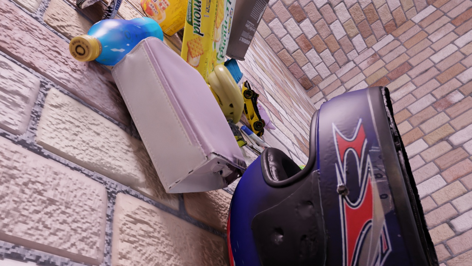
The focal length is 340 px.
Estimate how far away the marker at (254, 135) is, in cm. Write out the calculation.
Edges: (241, 126), (267, 147)
Real span across the view ≈ 8.6 cm
Span in pixels = √((267 − 241)² + (147 − 126)²) = 33 px
Depth = focal length × real span / span in pixels = 340 × 8.6 / 33 = 88.6 cm
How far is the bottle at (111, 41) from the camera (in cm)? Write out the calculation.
Edges: (75, 58), (153, 19)
Real span across the view ≈ 12.9 cm
Span in pixels = √((153 − 75)² + (58 − 19)²) = 87 px
Depth = focal length × real span / span in pixels = 340 × 12.9 / 87 = 50.4 cm
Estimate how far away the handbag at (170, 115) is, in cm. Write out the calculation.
Edges: (142, 40), (212, 191)
Real span across the view ≈ 23.3 cm
Span in pixels = √((212 − 142)² + (191 − 40)²) = 166 px
Depth = focal length × real span / span in pixels = 340 × 23.3 / 166 = 47.7 cm
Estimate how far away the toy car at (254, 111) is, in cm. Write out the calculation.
Edges: (246, 80), (258, 136)
Real span across the view ≈ 15.3 cm
Span in pixels = √((258 − 246)² + (136 − 80)²) = 57 px
Depth = focal length × real span / span in pixels = 340 × 15.3 / 57 = 91.3 cm
